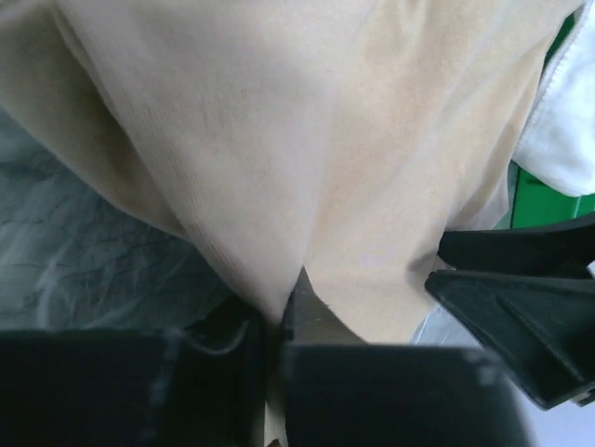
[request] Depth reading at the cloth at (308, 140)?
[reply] about 13.1cm
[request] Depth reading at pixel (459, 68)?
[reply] about 17.9cm
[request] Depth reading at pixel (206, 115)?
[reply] about 10.1cm
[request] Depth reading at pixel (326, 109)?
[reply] about 13.4cm
